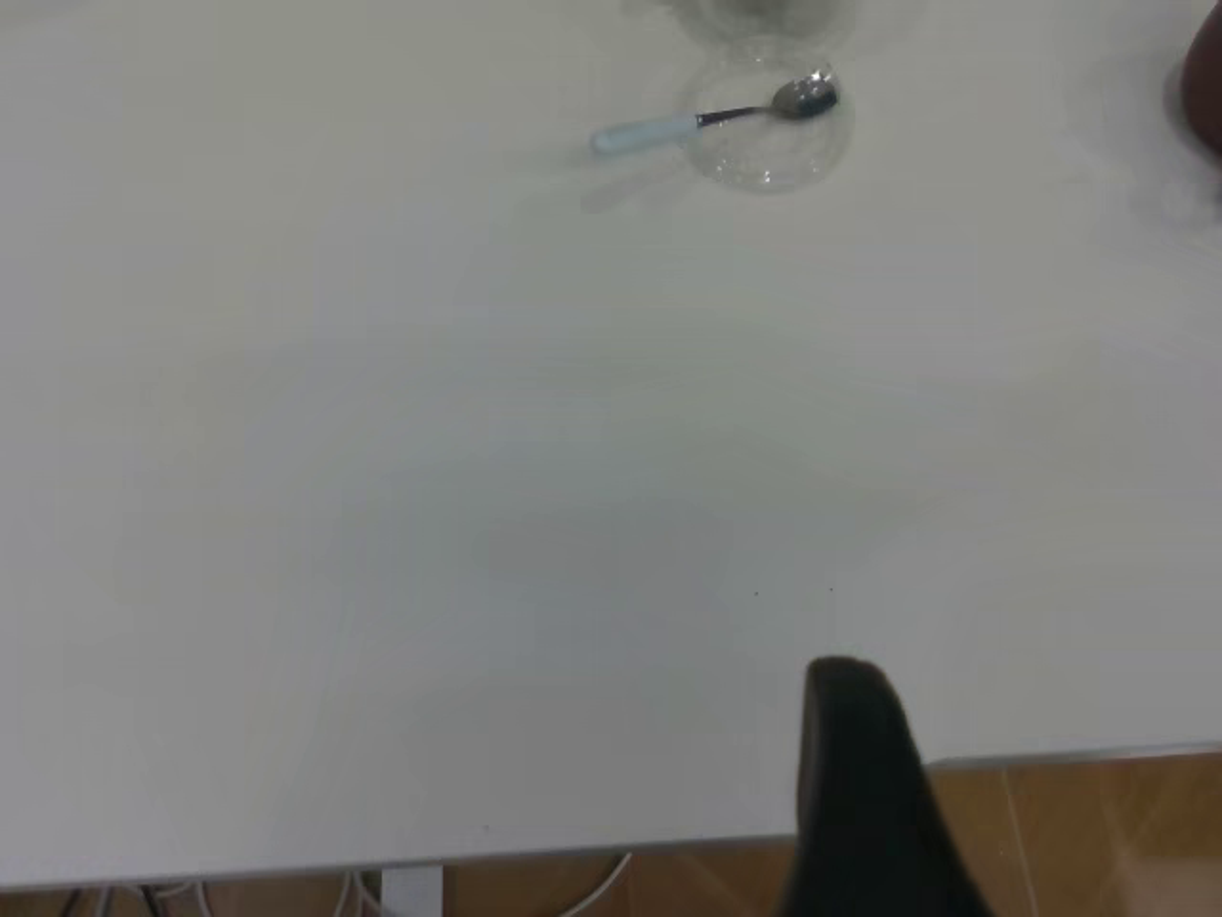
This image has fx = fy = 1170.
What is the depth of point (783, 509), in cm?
50.2
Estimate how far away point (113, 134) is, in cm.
59.2
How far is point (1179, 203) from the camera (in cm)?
56.8
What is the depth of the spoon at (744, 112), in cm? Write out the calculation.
Physical size ≈ 12.5 cm
Opposite edges: (601, 152), (834, 88)
Size in the image = √((834 - 601)² + (152 - 88)²) = 242 px
Depth = focal length · physical size / size in the image = 1170 · 12.5 / 242 = 60.4 cm
